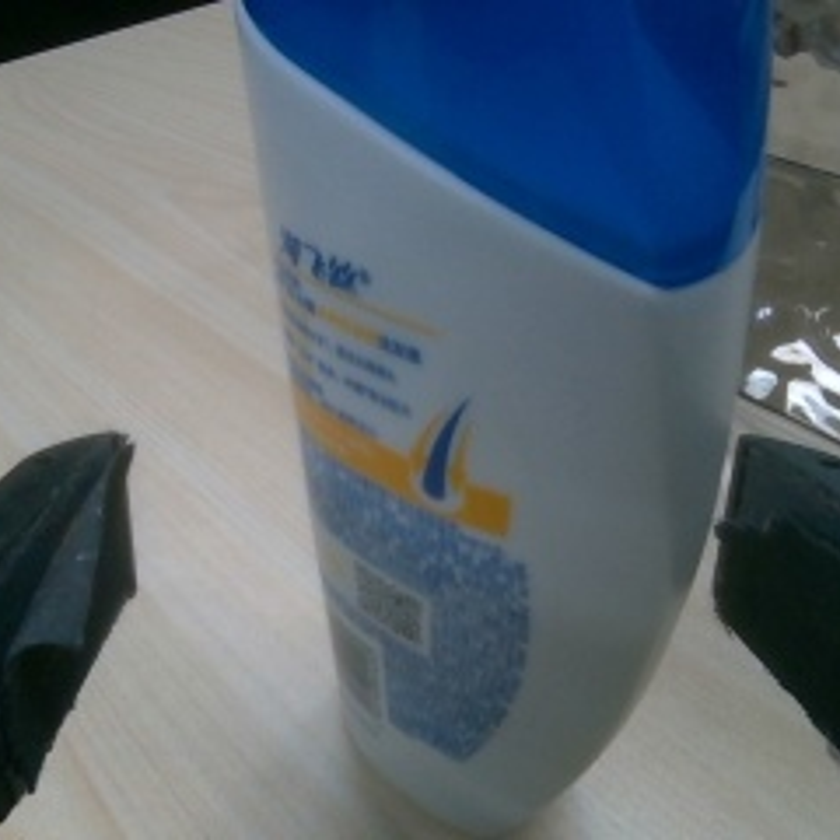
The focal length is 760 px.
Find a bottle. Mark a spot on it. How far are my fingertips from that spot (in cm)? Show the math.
Where the fingertips would meet: at (412, 464), depth ≈ 11.2 cm
Bottle: at (505, 435), depth ≈ 7.9 cm
Ahead = object depth − fingertip depth = 7.9 − 11.2 = -3.3 cm
Right of the fingertips ≈ 0.7 cm
Down from the fingertips ≈ -0.5 cm
Distance = √(ahead² + right² + down²) = √((-3.3)² + 0.7² + (-0.5)²) = 3.4 cm
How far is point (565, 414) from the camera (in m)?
0.07
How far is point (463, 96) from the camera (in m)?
0.06
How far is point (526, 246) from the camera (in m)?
0.07
